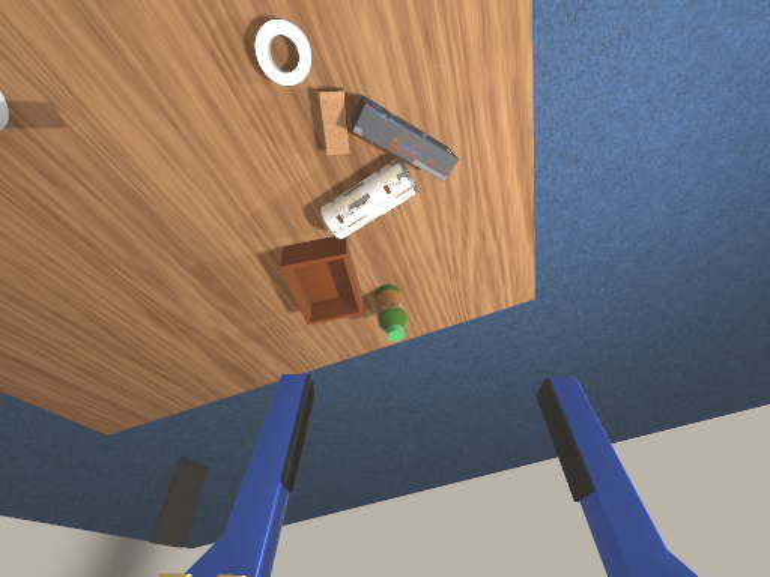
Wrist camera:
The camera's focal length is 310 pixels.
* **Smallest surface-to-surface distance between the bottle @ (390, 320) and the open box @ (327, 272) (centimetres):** 2.5
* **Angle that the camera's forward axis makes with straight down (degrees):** 42
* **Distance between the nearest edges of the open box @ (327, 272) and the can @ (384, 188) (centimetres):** 1.2
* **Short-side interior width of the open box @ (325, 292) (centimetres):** 8.8
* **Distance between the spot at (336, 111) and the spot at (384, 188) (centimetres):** 10.3
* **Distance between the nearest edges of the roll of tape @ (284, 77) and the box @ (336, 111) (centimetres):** 1.9
